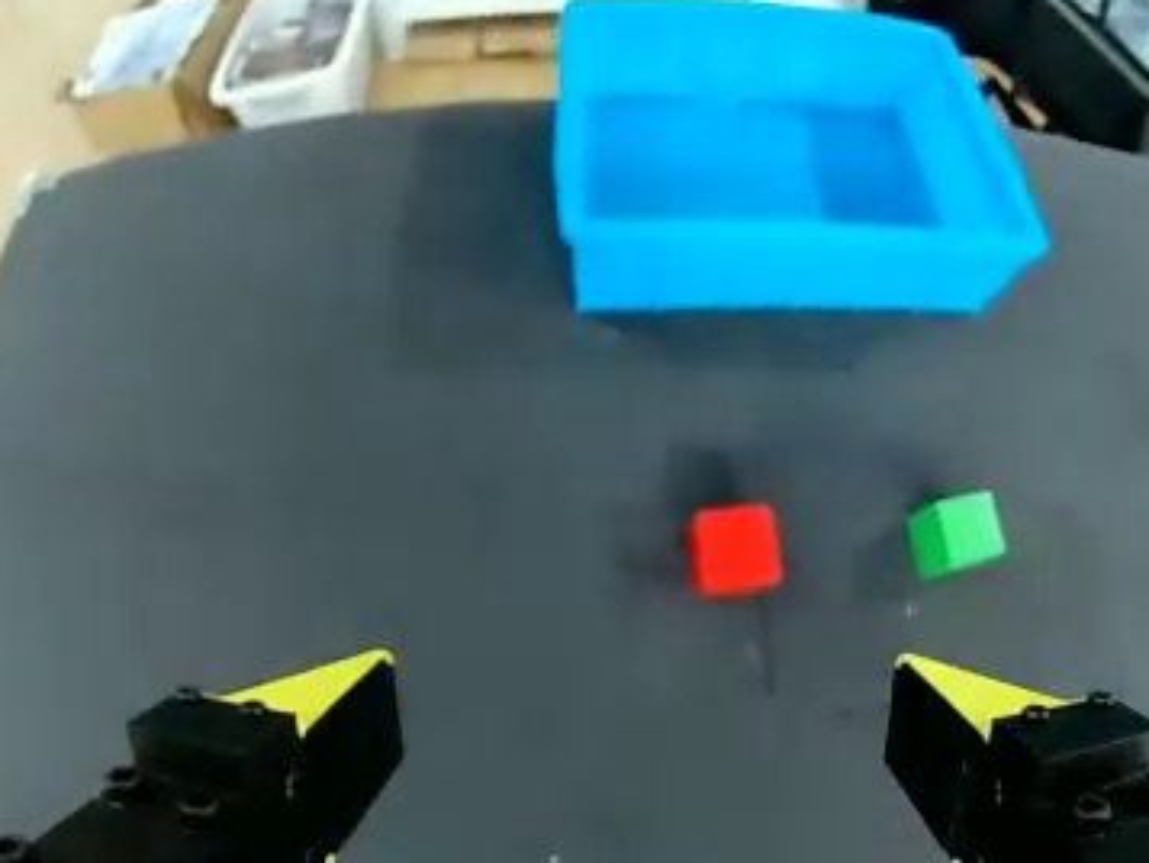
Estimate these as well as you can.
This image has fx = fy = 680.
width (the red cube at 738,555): 0.04 metres.
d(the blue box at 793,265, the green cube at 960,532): 0.14 metres.
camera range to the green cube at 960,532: 0.27 metres.
